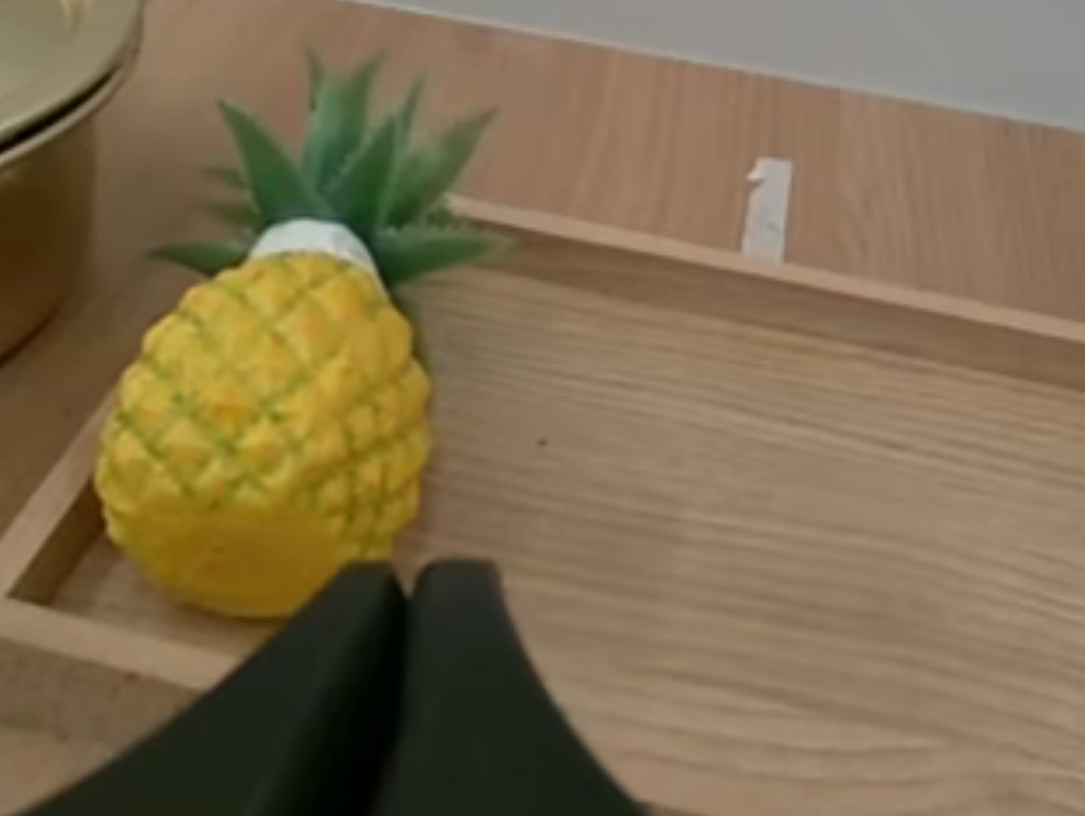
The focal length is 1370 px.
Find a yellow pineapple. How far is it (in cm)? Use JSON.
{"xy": [267, 429], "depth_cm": 22.7}
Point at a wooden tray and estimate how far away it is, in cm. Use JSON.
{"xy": [967, 621], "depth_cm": 27.7}
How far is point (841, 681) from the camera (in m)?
0.262
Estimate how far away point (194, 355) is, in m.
0.235
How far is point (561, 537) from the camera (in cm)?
28.6
